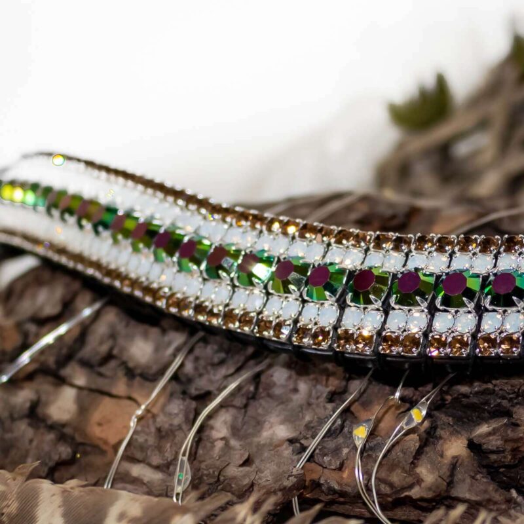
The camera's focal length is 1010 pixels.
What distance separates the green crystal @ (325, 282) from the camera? 18.2cm
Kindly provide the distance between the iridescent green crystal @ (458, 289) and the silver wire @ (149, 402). 6.4cm
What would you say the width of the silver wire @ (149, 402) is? 0.1cm
